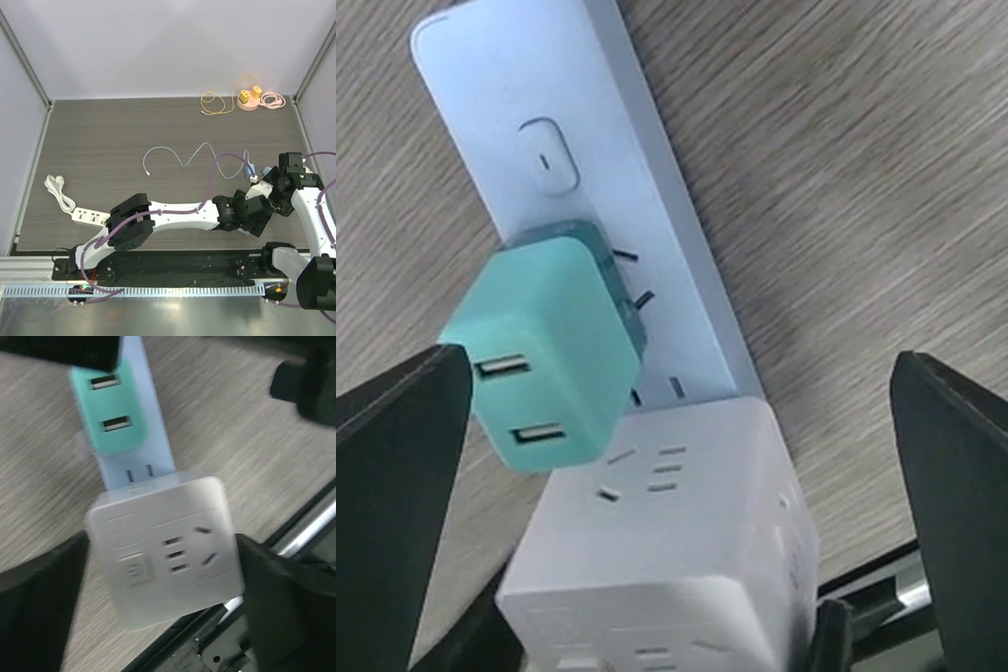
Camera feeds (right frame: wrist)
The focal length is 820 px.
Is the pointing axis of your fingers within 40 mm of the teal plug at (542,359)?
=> Yes.
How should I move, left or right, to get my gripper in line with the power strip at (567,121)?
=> left
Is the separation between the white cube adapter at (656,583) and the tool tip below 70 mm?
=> Yes.
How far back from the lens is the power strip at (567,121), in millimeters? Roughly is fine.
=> 184
